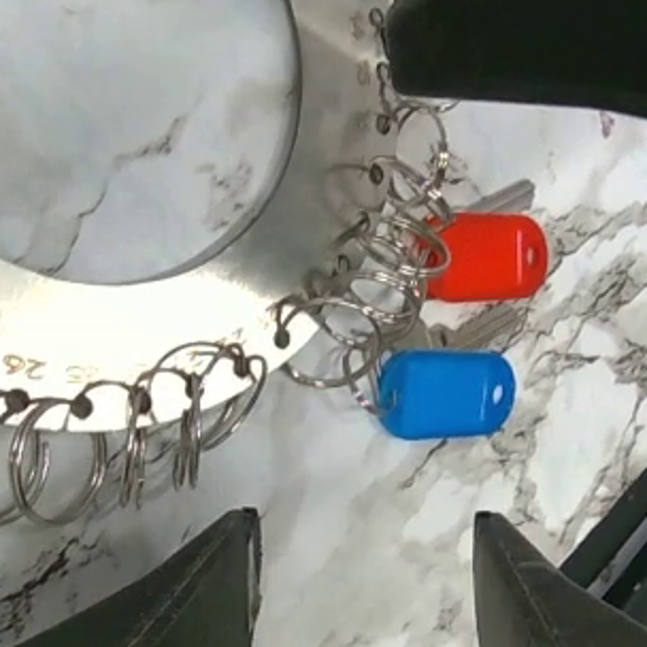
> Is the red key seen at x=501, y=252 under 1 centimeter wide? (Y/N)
N
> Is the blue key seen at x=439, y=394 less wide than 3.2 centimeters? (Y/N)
Y
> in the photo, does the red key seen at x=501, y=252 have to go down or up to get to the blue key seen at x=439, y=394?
down
